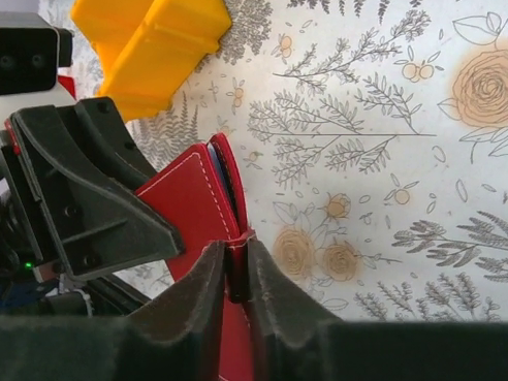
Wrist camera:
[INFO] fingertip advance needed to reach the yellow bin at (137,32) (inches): 8.9
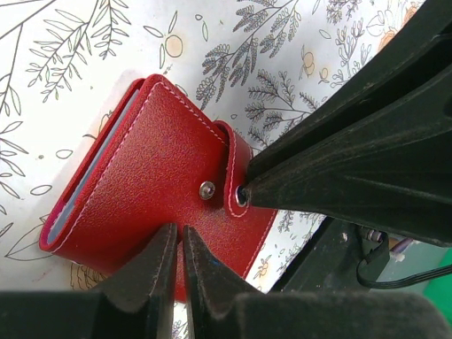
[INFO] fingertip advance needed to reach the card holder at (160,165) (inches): 0.5
